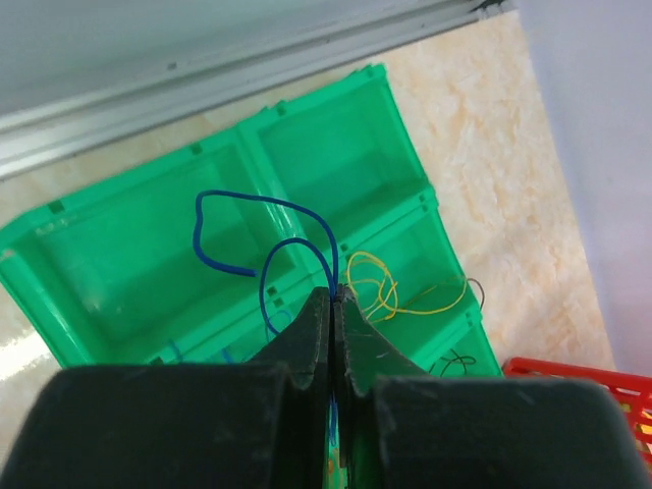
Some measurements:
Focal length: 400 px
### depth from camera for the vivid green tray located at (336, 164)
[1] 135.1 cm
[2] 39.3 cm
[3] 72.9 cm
2

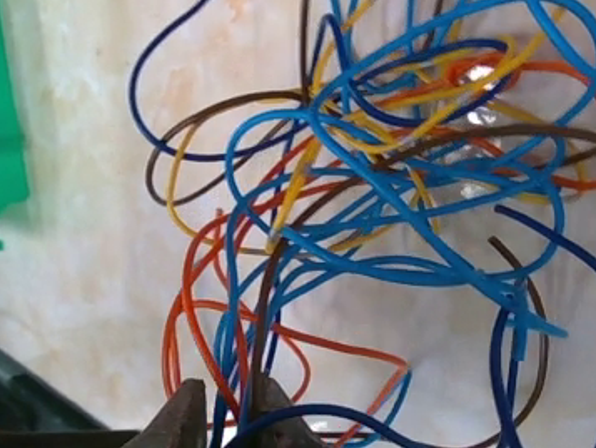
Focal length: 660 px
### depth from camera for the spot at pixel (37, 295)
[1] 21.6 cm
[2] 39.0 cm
2

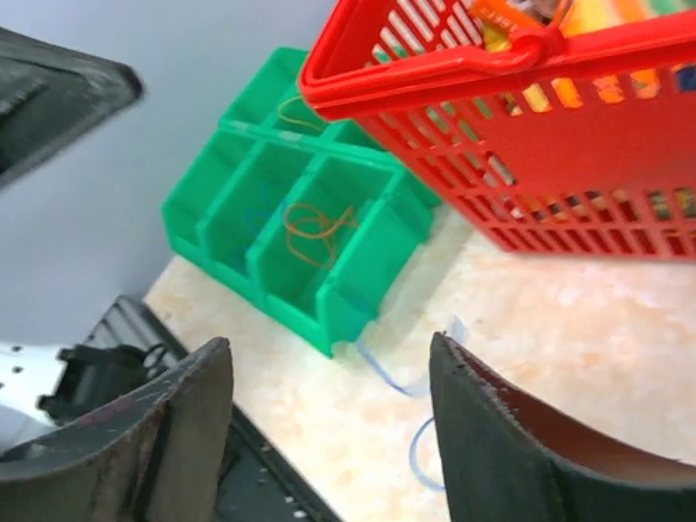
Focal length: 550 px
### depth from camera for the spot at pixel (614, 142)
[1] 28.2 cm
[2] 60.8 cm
1

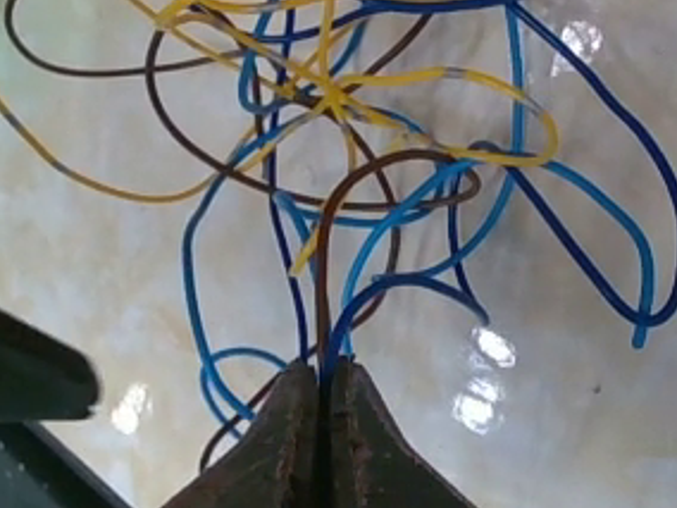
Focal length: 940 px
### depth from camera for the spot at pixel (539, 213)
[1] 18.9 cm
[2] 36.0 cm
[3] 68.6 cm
1

